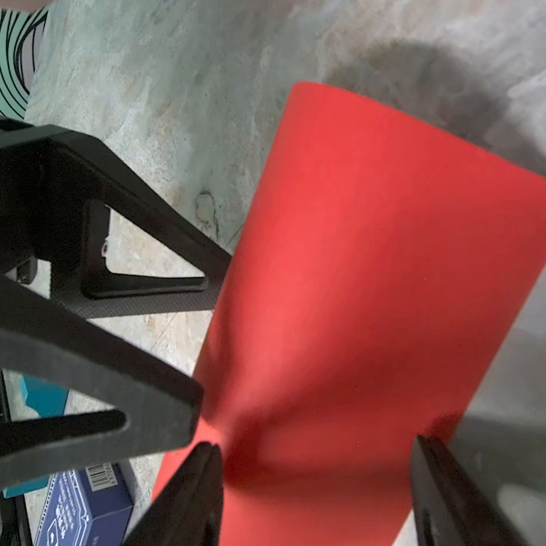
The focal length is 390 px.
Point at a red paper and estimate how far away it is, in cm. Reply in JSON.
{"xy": [309, 404], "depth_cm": 9.3}
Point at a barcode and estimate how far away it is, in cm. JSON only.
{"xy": [103, 477], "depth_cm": 20.2}
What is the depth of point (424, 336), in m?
0.088
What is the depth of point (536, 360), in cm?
8.4
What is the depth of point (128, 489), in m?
0.201
